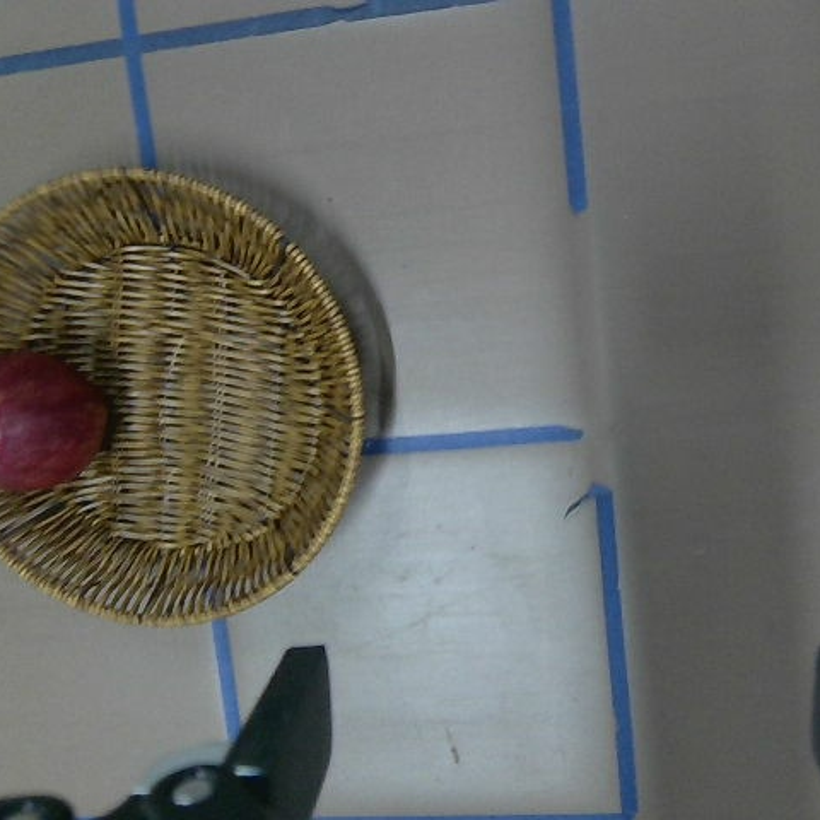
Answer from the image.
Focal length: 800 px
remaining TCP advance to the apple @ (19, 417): 23.1 centimeters.
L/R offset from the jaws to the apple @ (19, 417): Left: 25.4 centimeters.
